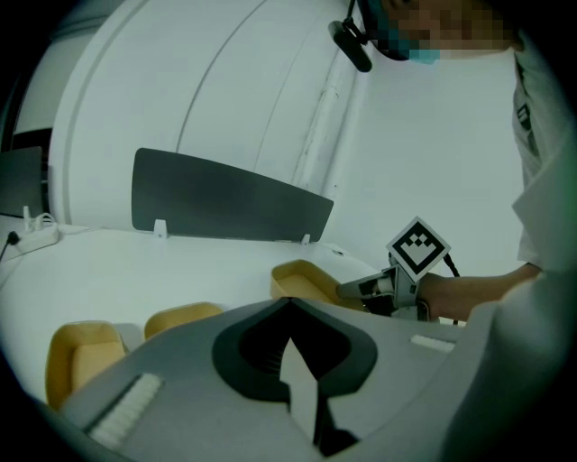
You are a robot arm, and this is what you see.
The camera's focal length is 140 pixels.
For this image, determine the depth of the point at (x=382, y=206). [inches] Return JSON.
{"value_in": 26.4}

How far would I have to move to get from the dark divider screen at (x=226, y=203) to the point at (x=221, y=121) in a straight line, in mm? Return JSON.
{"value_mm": 315}

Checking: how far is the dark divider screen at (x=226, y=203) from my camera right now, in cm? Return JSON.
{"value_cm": 41.2}

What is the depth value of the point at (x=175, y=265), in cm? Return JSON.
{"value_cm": 26.4}

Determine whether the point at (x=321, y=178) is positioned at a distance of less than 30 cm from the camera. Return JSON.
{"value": false}

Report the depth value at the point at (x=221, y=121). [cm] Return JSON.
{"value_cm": 38.8}

